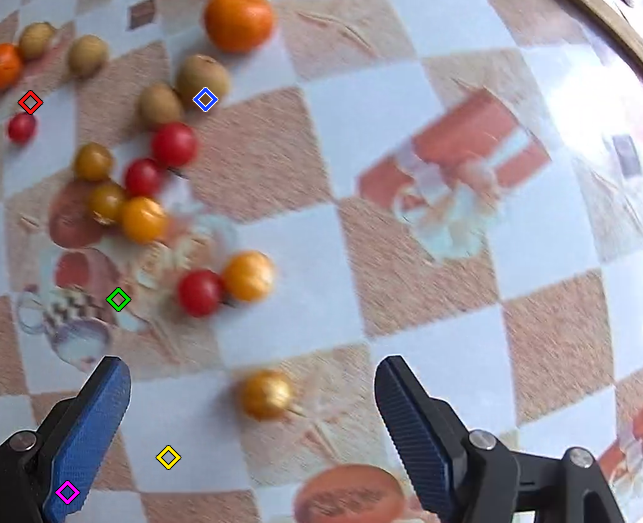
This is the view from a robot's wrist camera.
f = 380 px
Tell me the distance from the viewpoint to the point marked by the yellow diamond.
164 mm

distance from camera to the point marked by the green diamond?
172 mm

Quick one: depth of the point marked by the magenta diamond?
55 mm

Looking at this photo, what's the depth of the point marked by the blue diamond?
164 mm

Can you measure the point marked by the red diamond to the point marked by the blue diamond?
144 mm

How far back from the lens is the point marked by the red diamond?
188 mm

